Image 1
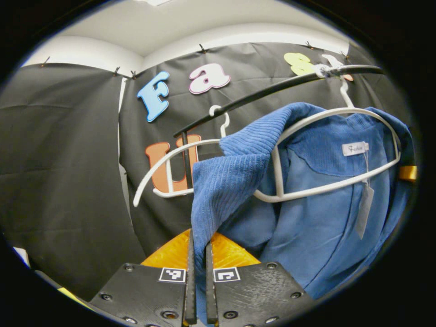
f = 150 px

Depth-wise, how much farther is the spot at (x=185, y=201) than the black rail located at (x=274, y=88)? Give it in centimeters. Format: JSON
{"estimate_cm": 41.3}
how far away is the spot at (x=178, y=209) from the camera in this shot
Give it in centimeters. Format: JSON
{"estimate_cm": 61.4}
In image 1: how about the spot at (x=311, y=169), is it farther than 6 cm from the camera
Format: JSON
{"estimate": true}
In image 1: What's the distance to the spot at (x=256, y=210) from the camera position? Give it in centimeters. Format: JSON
{"estimate_cm": 15.4}
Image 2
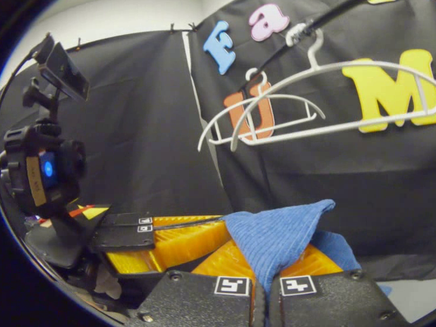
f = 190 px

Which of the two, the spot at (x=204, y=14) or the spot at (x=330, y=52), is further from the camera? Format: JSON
{"estimate": "spot at (x=204, y=14)"}
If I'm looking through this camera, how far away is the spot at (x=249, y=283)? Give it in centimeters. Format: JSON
{"estimate_cm": 6.7}
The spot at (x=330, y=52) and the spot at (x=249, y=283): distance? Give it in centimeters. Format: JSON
{"estimate_cm": 79.4}
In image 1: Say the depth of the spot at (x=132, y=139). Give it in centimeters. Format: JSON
{"estimate_cm": 67.9}
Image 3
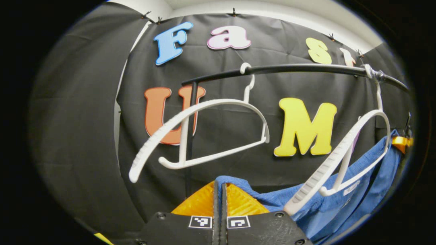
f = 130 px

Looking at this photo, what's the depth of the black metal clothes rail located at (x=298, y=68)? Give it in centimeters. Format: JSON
{"estimate_cm": 16.3}
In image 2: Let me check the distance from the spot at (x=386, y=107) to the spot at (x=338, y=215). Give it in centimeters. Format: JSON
{"estimate_cm": 56.2}
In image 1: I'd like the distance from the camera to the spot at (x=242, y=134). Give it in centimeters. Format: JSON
{"estimate_cm": 12.4}
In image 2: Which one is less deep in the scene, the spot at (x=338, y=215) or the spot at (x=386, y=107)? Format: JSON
{"estimate": "spot at (x=386, y=107)"}
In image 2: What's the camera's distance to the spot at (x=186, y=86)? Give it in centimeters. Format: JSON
{"estimate_cm": 103.3}
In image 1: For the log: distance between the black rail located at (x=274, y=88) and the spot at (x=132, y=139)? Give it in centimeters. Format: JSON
{"estimate_cm": 73.5}
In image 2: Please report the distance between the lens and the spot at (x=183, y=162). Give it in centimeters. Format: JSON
{"estimate_cm": 110.1}
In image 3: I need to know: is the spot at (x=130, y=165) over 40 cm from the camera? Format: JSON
{"estimate": true}
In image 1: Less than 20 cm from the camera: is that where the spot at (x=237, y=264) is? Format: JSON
{"estimate": true}
